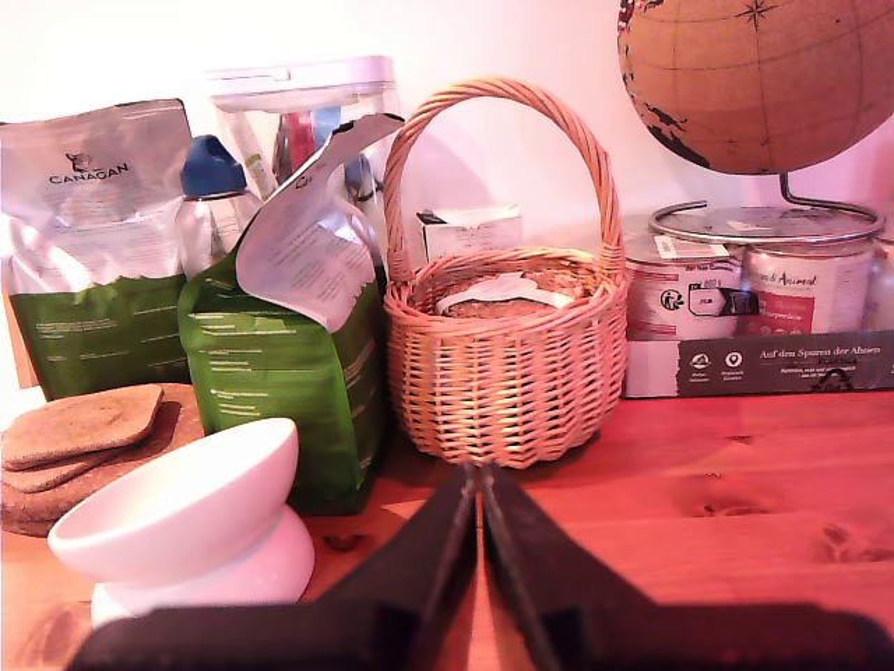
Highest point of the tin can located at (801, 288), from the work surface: 11.9 centimeters
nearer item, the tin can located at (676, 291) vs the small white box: The tin can
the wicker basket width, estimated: 17.3 centimeters
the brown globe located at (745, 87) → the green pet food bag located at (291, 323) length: 38.6 centimeters
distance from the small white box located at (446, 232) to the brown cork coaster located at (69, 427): 34.6 centimeters
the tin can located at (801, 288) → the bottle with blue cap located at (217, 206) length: 42.9 centimeters
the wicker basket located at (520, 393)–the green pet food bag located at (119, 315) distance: 34.4 centimeters
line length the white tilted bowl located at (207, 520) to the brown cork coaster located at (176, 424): 20.9 centimeters
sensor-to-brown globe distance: 48.8 centimeters
